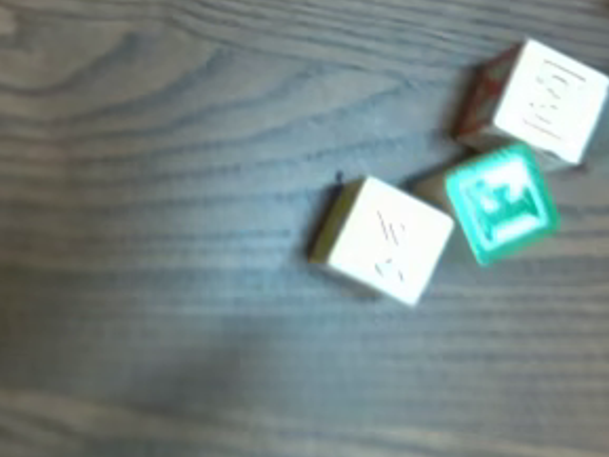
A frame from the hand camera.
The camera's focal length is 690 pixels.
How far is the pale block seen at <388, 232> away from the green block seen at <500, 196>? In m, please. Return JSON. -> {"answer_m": 0.037}
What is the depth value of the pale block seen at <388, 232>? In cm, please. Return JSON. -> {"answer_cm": 20.4}
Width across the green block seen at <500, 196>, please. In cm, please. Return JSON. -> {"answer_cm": 3.0}
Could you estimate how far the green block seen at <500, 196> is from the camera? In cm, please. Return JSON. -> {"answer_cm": 20.7}
